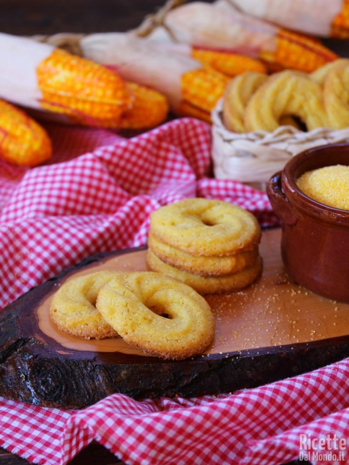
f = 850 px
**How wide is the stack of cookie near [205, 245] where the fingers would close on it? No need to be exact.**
7 centimetres

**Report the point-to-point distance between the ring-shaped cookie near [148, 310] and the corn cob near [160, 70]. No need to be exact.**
29 centimetres

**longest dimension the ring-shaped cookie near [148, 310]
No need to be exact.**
6 centimetres

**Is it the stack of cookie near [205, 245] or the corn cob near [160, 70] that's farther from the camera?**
The corn cob

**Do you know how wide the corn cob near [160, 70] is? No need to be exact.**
4 centimetres

